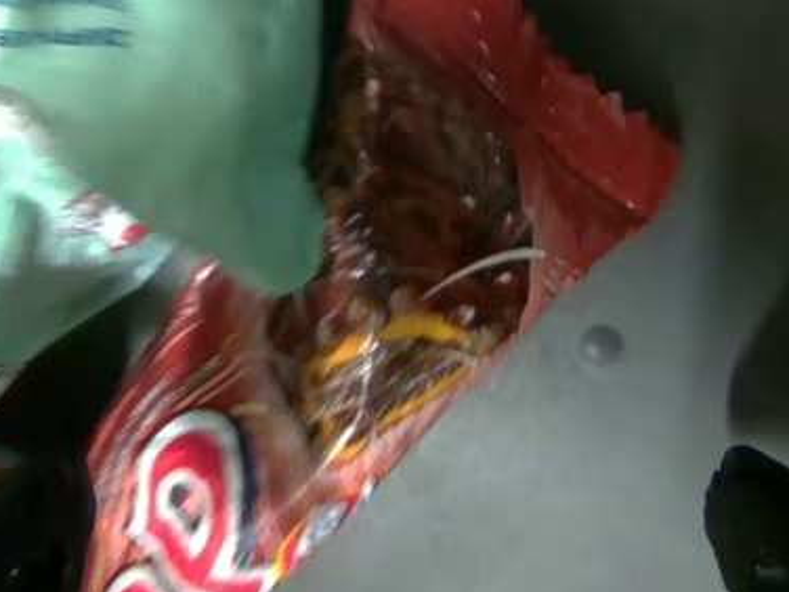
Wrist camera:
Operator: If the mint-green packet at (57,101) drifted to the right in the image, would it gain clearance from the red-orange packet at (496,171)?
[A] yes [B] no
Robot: B
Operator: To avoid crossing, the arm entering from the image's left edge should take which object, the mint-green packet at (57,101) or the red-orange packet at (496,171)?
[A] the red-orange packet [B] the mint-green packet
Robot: B
